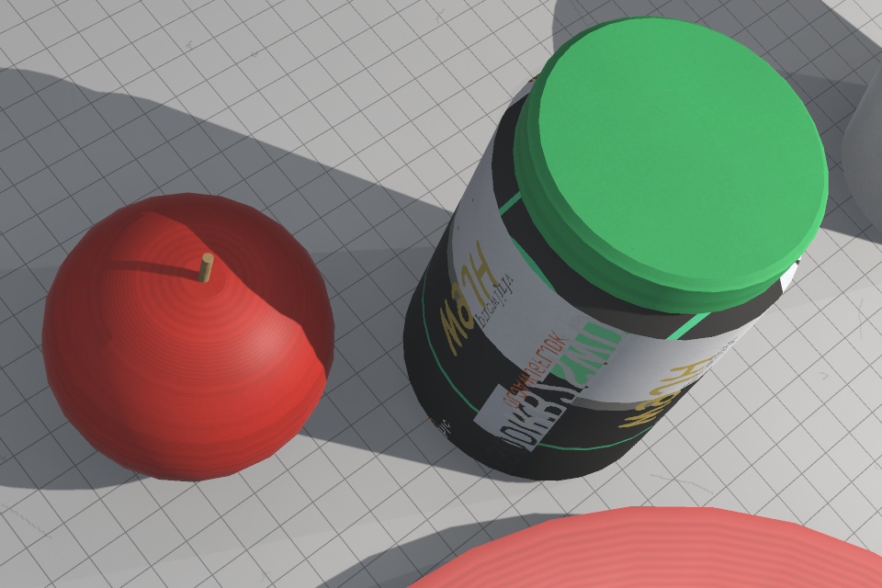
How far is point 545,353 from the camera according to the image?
1.175ft

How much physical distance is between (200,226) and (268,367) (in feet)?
0.122

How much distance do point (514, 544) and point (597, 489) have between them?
44mm

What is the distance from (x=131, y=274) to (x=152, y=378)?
2.5 centimetres

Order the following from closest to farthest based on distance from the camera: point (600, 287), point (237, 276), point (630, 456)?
point (600, 287), point (237, 276), point (630, 456)

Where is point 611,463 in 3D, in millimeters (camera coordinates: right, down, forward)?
(47, 46, 427)

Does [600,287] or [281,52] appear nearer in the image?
[600,287]

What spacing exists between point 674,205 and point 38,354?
0.178 m

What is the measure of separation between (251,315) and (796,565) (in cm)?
16.3

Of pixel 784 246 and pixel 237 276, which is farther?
pixel 237 276

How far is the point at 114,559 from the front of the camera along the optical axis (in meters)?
0.391

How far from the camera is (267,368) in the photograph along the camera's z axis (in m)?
0.360

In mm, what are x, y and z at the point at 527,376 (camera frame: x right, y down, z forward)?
(21, 20, 370)

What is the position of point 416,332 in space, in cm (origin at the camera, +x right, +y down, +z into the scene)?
(-0.6, 1.0, 41.3)

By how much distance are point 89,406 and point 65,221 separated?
0.277 ft

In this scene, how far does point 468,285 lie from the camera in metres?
0.370

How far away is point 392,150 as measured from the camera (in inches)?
18.21

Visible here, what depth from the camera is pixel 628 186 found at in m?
0.330

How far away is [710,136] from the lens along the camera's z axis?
1.118 feet

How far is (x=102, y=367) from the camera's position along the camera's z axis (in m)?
0.354

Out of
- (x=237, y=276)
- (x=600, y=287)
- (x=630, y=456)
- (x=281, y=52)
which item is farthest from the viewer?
(x=281, y=52)

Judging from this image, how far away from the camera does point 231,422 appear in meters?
0.359

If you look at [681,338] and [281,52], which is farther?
[281,52]
